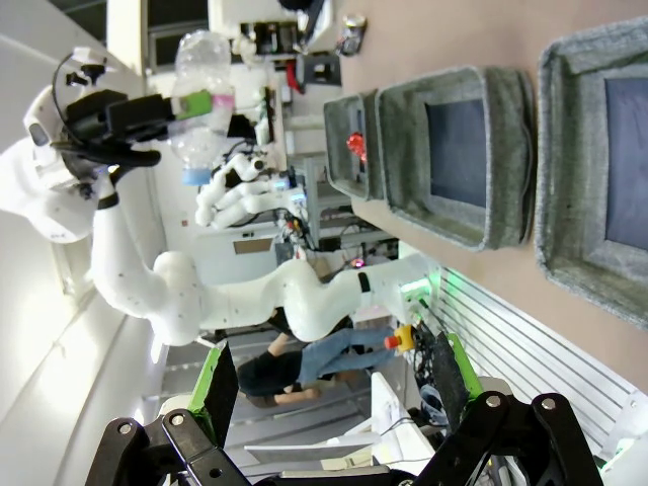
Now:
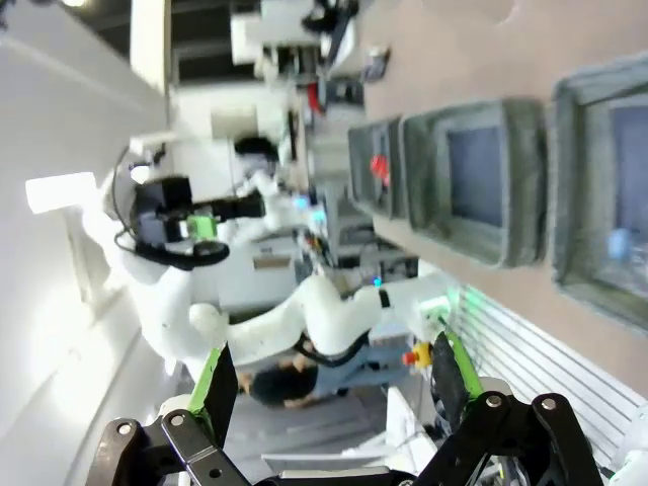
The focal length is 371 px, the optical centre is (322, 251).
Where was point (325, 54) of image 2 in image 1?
[302, 28]
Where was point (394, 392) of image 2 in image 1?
[377, 377]
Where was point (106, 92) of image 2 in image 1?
hidden
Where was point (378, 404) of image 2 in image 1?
[363, 388]
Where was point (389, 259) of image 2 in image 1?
[370, 241]
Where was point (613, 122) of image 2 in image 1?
[607, 93]
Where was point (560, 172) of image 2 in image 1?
[548, 146]
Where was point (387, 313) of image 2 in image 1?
[367, 296]
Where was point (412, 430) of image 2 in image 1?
[397, 416]
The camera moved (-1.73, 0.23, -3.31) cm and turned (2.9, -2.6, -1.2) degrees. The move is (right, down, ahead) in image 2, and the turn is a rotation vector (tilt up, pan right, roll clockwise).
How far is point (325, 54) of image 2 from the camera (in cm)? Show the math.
In image 1: (302, 28)
Lens distortion: too large to triangulate
Estimated depth ≈ 186.6 cm
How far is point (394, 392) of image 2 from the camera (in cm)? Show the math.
In image 1: (377, 377)
Lens distortion: too large to triangulate
Estimated depth ≈ 118.0 cm
